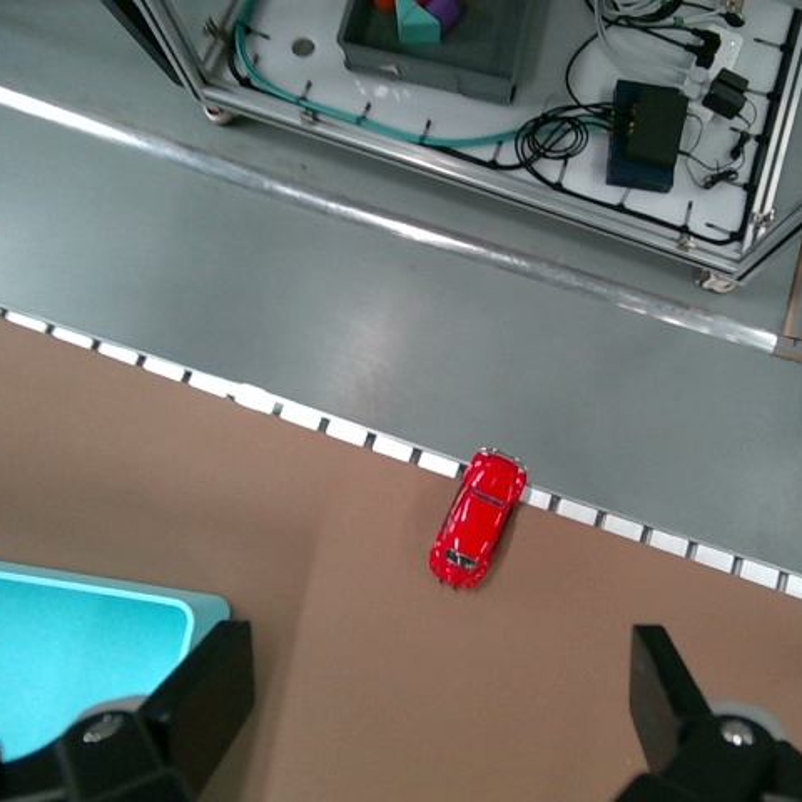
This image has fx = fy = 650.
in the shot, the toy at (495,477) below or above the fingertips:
above
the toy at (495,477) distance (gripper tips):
33.9 cm
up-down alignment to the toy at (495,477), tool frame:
3.6 cm down
